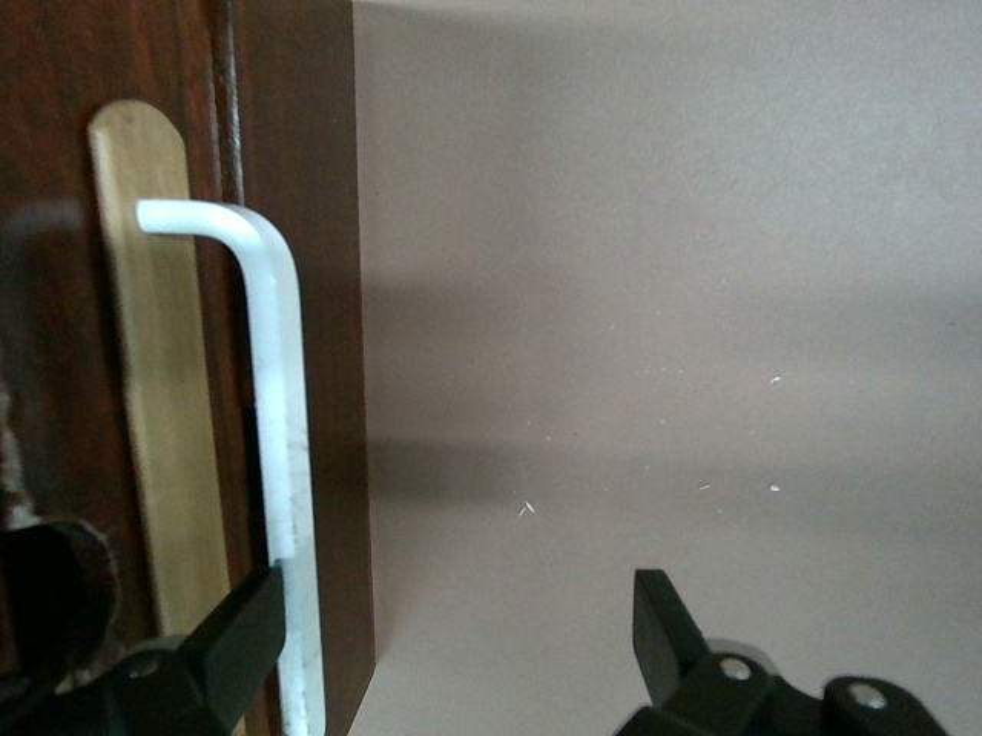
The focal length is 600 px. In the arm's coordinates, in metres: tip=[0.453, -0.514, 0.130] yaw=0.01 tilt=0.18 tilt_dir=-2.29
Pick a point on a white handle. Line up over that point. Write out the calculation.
White handle: pixel (287, 508)
Where the gripper would land: (507, 438)
Gap right in the picture: about -0.038 m
Gap up in the picture: about 0.033 m (measured parallel to the ground, though from here the point appears below the landing spot)
Picture right, in the arm's axes = (cos(yaw), sin(yaw)) = (cos(0.01), sin(0.01)) = (1.000, 0.010)
Picture up, in the arm's axes = (-sin(yaw), cos(yaw)) = (-0.010, 1.000)
Move = gap right * picture right + gap up * picture up = -0.038 * (1.000, 0.010) + 0.033 * (-0.010, 1.000) = (-0.038, 0.033) m
Target = tip + move = (0.453, -0.514) + (-0.038, 0.033) = (0.415, -0.481) m
Distance to move = sqrt((-0.038)^2 + 0.033^2) = 0.050 m
Lined up before the move (within 0.02 m)? 0.050 >= 0.02, so no
